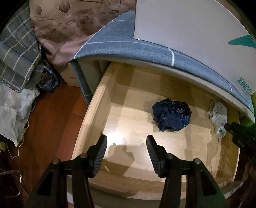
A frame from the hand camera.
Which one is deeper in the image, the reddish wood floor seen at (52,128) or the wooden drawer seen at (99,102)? the reddish wood floor
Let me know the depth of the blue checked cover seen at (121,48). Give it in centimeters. approximately 9.6 centimeters
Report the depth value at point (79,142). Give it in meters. approximately 0.123 meters
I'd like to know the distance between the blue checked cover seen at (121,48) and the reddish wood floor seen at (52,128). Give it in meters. approximately 0.656 meters
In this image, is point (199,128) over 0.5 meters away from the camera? no
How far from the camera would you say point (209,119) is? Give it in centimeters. approximately 21.7 centimeters
